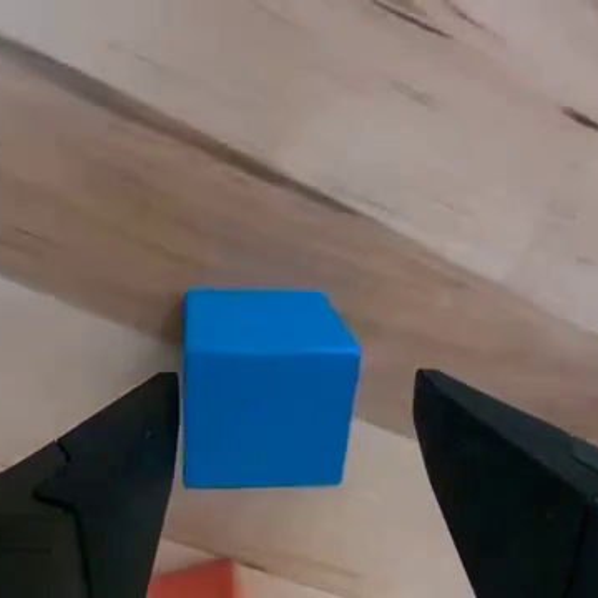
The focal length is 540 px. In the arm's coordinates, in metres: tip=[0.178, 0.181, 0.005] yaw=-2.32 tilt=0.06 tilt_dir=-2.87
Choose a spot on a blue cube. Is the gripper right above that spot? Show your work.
Blue cube: at (271, 348)
Where the gripper would land: (301, 392)
Offset right in the image ≈ -0.007 m
Offset up in the image ≈ 0.017 m
Image right, in the arm's axes = (cos(yaw), sin(yaw)) = (cos(-2.32), sin(-2.32)) = (-0.681, -0.732)
Image up, in the arm's axes = (-sin(yaw), cos(yaw)) = (0.732, -0.681)
Move = offset right × image right + offset up × image up = -0.007 × (-0.681, -0.732) + 0.017 × (0.732, -0.681) = (0.017, -0.006) m
New position = tip + move = (0.178, 0.181) + (0.017, -0.006) = (0.195, 0.175) m
Length of the move = √(0.017² + (-0.006)²) = 0.018 m
Lined up (within 0.02 m)? 0.018 < 0.02, so yes
